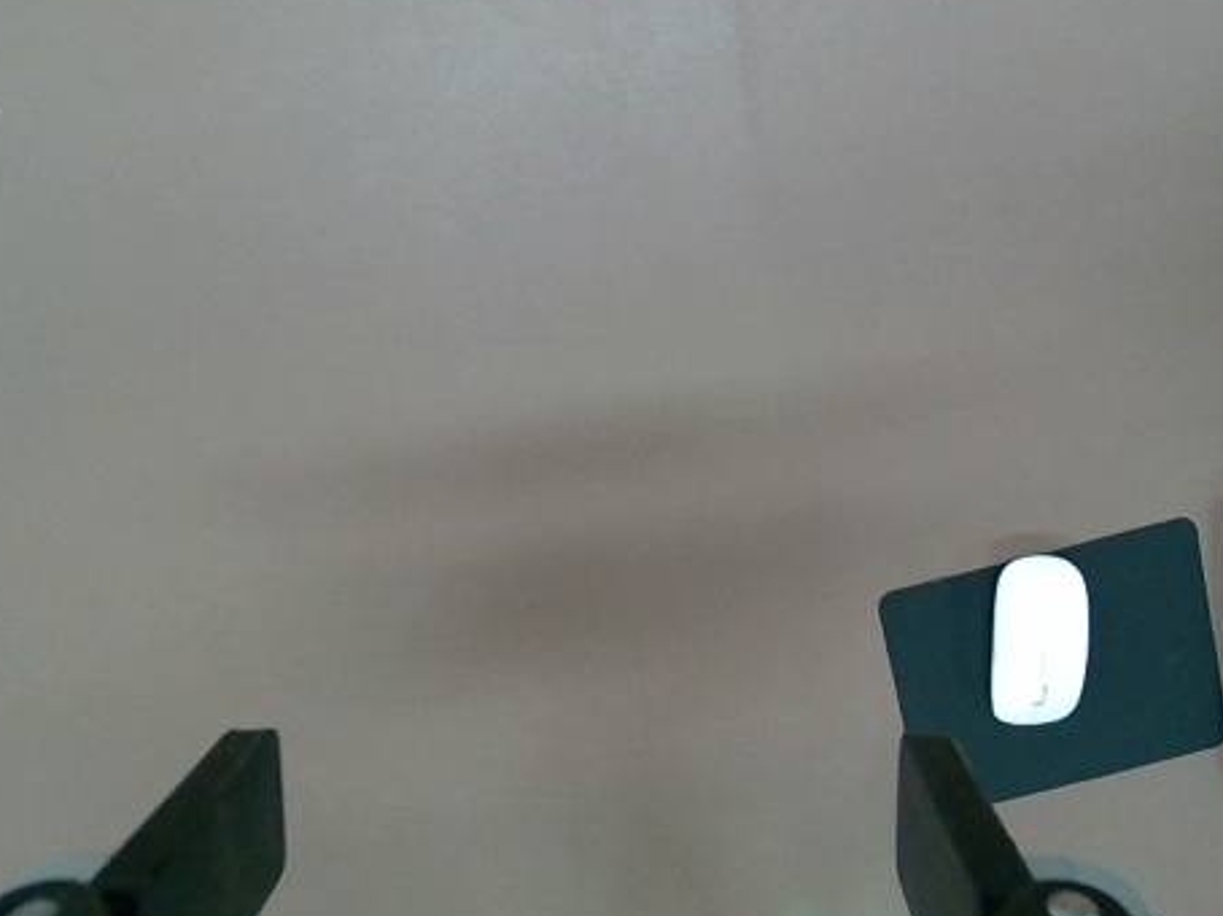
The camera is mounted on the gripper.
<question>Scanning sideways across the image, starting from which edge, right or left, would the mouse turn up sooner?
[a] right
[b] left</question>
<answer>a</answer>
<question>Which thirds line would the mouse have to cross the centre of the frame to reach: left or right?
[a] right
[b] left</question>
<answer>b</answer>
